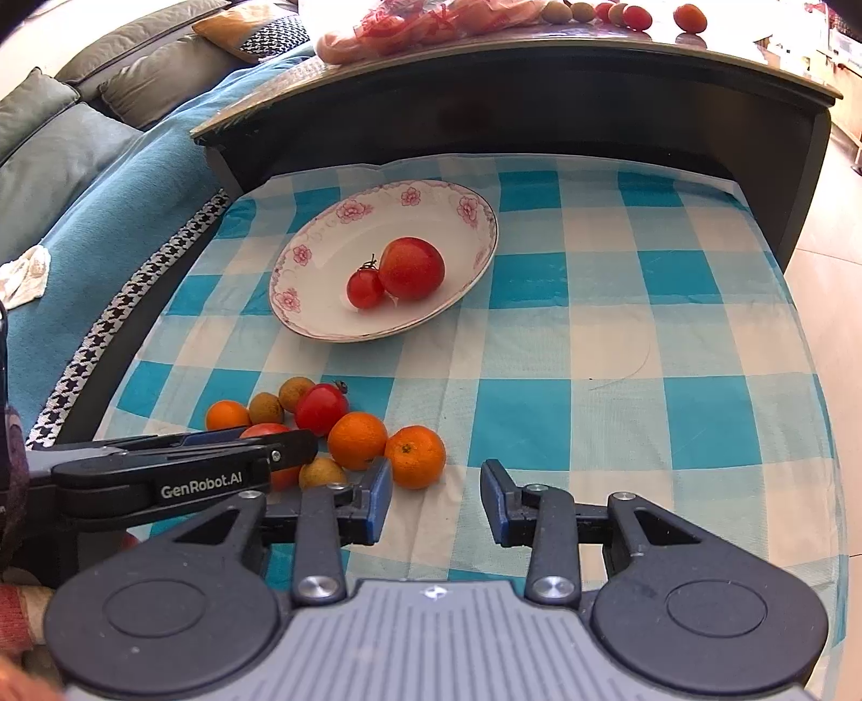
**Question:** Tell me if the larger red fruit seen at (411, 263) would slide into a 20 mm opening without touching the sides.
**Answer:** no

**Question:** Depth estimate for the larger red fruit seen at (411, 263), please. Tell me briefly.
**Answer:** Depth: 263 mm.

